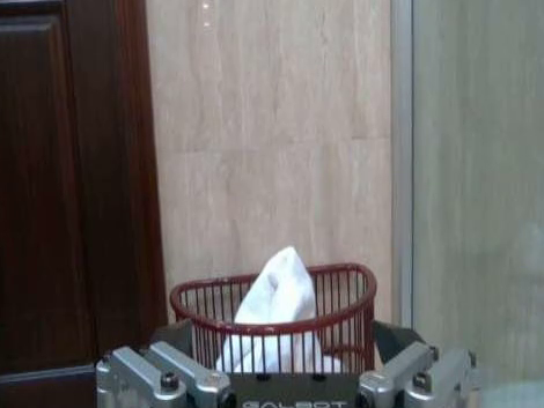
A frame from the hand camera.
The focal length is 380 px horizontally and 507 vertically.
Tell me the distance from the viewpoint to the spot at pixel <200, 170>.
Answer: 73.1 centimeters
At what distance from the camera does the spot at pixel <88, 245> appear?
Answer: 77.3 centimeters
Give the depth of the spot at pixel <332, 123> relative to the camera.
Answer: 74.5 centimeters
Let me know the depth of the spot at pixel <205, 236>.
Answer: 73.9 centimeters
If you stretched a string from the spot at pixel <239, 61> straight to the spot at pixel <200, 170>, how long would it be?
Answer: 17.2 centimeters
is the spot at pixel <239, 61> further away than 100 centimeters from cam
True or false?
Answer: False
Could you estimate how far the spot at pixel <31, 113> is from the camera?
Answer: 73.9 centimeters
